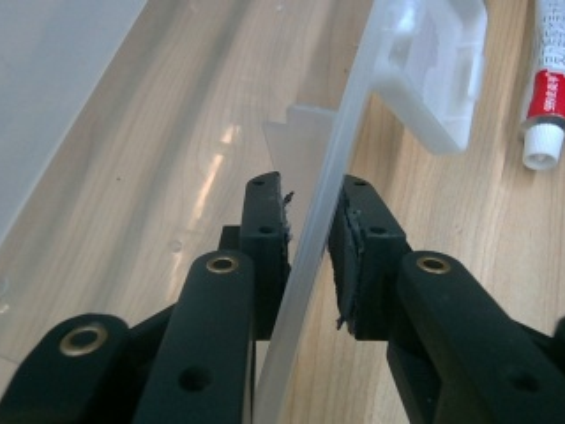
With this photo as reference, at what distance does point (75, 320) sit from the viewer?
63mm

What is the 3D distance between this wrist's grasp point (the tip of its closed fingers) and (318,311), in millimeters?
70

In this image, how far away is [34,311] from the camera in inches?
7.00

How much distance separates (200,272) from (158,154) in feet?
0.485

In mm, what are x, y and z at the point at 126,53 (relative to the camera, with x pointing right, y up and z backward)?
(-96, 98, -234)

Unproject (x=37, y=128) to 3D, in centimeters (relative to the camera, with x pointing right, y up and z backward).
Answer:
(-14.1, 4.8, -21.8)

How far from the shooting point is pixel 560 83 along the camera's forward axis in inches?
6.93

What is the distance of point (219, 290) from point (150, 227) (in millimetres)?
133

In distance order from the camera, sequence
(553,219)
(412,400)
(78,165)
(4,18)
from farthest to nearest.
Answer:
(4,18) → (78,165) → (553,219) → (412,400)

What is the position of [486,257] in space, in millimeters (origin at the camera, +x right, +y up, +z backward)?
(90, -20, -169)

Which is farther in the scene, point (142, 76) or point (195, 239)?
point (142, 76)

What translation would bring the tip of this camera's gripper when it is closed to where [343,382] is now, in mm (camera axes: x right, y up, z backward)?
(16, -67, -44)

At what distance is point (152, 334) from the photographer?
0.066 m

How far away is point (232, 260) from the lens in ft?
0.255

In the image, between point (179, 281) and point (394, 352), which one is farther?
point (179, 281)

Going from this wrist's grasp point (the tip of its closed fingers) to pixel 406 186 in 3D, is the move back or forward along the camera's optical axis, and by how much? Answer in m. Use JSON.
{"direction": "forward", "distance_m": 0.074}

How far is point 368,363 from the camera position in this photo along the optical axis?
0.157 m

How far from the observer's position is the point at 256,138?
0.203 meters

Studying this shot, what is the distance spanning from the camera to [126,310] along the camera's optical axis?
0.174m

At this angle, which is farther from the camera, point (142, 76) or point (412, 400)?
point (142, 76)

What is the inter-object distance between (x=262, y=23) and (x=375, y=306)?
207 mm

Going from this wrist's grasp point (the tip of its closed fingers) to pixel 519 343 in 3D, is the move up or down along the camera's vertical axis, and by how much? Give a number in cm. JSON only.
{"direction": "down", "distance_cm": 1.7}

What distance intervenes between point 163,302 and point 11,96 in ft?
0.542

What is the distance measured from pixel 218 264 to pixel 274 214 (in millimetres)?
20

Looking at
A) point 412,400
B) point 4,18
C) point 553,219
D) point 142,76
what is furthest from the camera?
point 4,18

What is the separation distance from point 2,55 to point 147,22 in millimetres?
94

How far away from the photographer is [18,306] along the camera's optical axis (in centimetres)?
17.9
